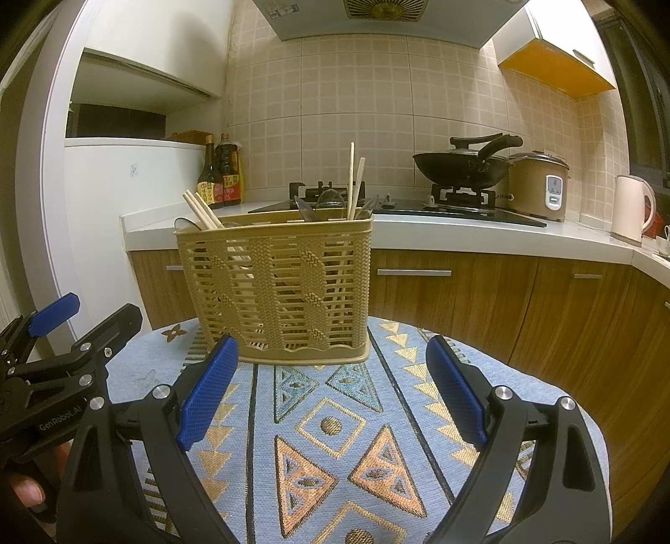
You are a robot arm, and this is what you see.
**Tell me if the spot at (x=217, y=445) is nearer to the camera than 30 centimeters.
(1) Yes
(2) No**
(1) Yes

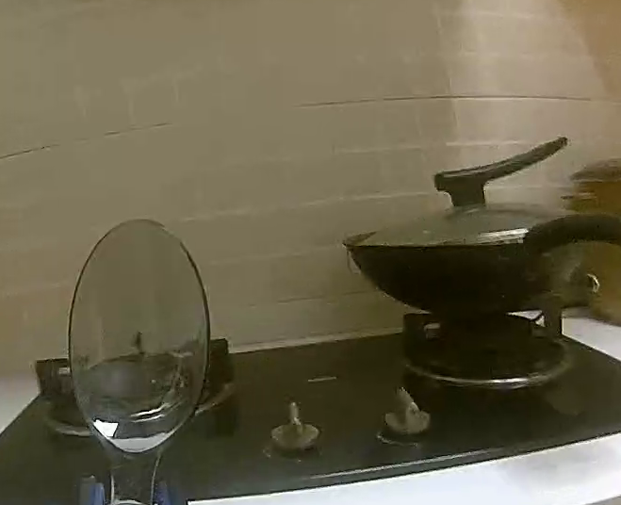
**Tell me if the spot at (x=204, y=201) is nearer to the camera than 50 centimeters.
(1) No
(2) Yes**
(1) No

